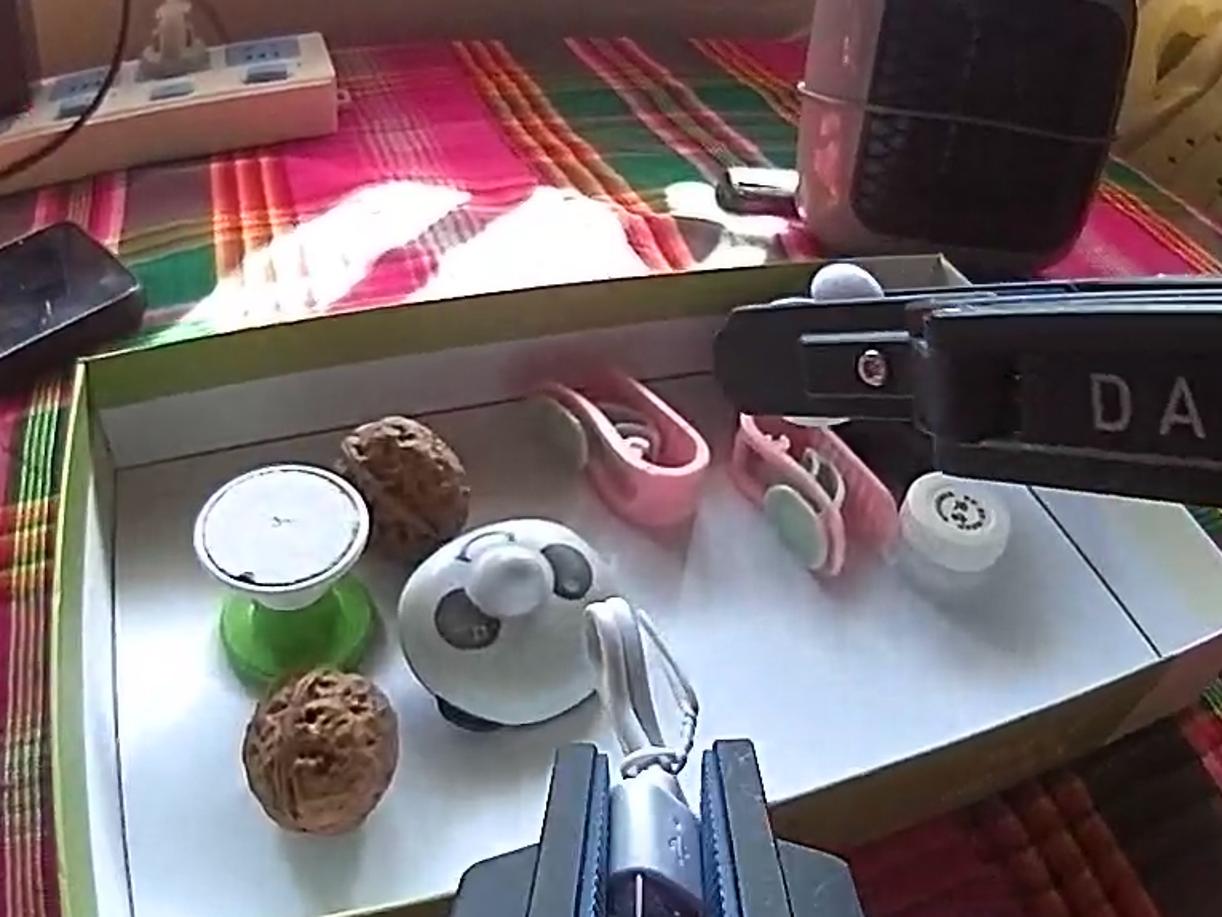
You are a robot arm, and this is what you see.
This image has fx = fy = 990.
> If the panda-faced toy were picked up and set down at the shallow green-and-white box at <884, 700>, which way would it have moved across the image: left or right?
Right.
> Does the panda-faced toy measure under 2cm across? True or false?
False.
